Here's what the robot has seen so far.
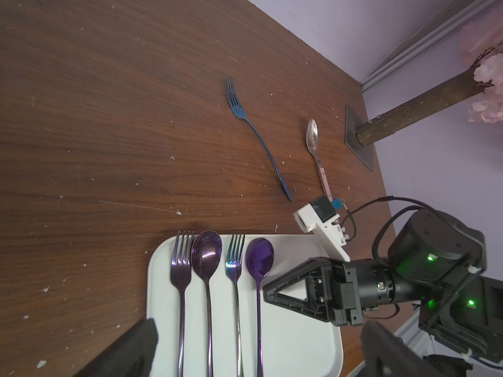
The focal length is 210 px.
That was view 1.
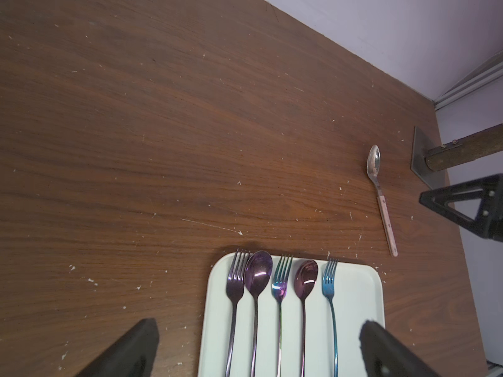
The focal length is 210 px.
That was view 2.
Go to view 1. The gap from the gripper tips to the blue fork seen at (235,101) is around 373 mm.
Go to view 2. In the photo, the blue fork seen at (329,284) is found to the right of the gripper.
